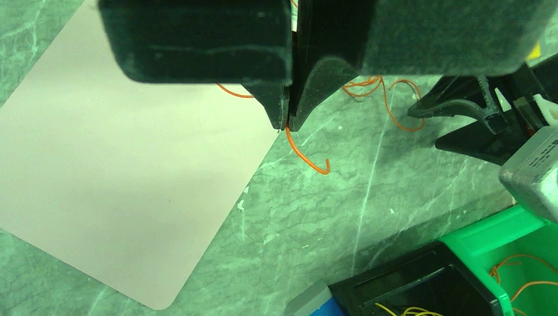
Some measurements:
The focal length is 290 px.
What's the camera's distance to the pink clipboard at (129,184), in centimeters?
Roughly 26.3 centimeters
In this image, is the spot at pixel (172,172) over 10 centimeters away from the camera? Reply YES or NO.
YES
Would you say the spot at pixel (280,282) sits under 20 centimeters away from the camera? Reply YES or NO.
NO
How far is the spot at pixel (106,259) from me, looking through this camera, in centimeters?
Roughly 25.8 centimeters
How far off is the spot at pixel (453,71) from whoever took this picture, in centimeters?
Roughly 3.3 centimeters
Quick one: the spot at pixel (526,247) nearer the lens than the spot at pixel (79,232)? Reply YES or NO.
NO
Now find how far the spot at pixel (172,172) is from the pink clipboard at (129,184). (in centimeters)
Roughly 4.0 centimeters
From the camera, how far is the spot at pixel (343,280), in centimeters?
Roughly 28.0 centimeters
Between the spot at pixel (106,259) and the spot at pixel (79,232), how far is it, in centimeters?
Roughly 3.3 centimeters
